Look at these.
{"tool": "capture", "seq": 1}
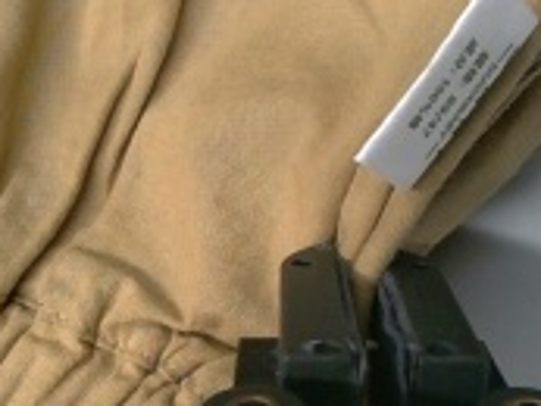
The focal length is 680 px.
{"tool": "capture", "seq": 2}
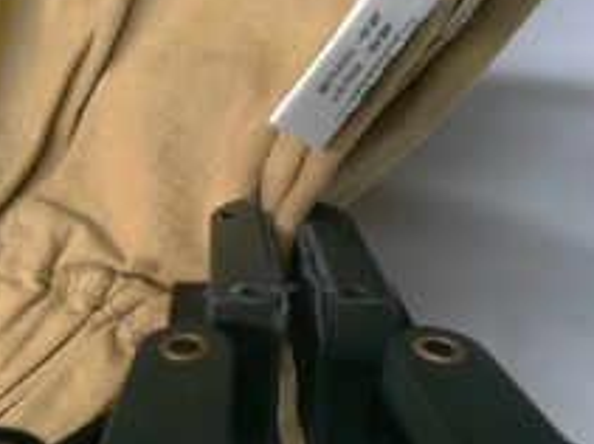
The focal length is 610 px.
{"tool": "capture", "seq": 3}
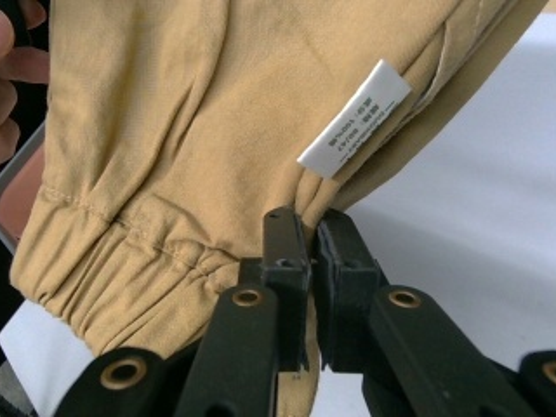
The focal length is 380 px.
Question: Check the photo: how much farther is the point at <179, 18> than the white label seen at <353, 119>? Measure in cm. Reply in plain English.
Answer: I'd say 4.5 cm.

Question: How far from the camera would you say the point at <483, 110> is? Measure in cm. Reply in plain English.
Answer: That's 28.6 cm.

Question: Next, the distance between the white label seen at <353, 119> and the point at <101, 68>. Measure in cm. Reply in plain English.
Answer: They're about 9.5 cm apart.

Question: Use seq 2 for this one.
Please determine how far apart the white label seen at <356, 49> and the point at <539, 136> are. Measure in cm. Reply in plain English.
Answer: Estimated: 14.8 cm.

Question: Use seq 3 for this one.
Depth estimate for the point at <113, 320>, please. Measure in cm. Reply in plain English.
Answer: Roughly 13.8 cm from the viewpoint.

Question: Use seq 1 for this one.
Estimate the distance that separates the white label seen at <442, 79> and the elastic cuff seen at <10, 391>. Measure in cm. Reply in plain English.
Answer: Best guess: 11.6 cm.

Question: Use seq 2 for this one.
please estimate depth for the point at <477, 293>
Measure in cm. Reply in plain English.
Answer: Roughly 19.9 cm from the viewpoint.

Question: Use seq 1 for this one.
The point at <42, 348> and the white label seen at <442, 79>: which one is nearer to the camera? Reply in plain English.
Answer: The white label seen at <442, 79> is closer to the camera.

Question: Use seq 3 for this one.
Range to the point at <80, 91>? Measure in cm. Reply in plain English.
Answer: 12.7 cm or so.

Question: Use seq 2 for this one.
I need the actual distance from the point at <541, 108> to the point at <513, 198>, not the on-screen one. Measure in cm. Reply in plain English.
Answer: Looks like 3.3 cm.

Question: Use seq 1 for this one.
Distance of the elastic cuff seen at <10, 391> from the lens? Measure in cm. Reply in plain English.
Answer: About 14.4 cm.

